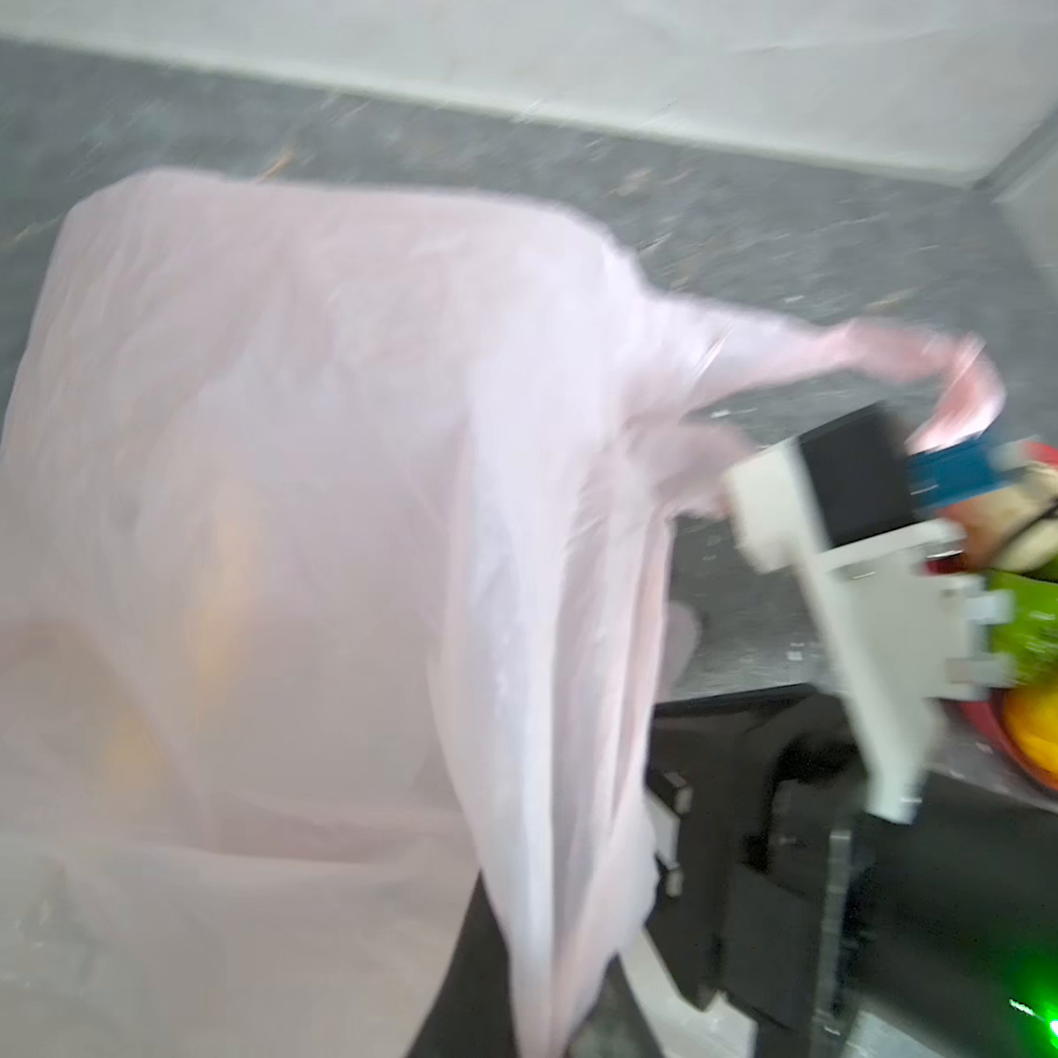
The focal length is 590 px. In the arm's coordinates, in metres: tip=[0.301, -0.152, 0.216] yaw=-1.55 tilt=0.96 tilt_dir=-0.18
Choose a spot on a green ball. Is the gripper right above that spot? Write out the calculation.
Green ball: pixel (1037, 622)
Where the gripper would land: (404, 830)
Gap right in the image ≈ 0.358 m
Gap up in the image ≈ 0.101 m
Image right, in the arm's axes = (cos(yaw), sin(yaw)) = (cos(-1.55), sin(-1.55)) = (0.021, -1.000)
Image up, in the arm's axes = (-sin(yaw), cos(yaw)) = (1.000, 0.021)
Move = gap right · image right + gap up · image up = 0.358 · (0.021, -1.000) + 0.101 · (1.000, 0.021) = (0.109, -0.356) m
Target = tip + move = (0.301, -0.152) + (0.109, -0.356) = (0.410, -0.508) m
Length of the move = √(0.109² + (-0.356)²) = 0.372 m
Lined up (within 0.02 m)? 0.372 ≥ 0.02, so no
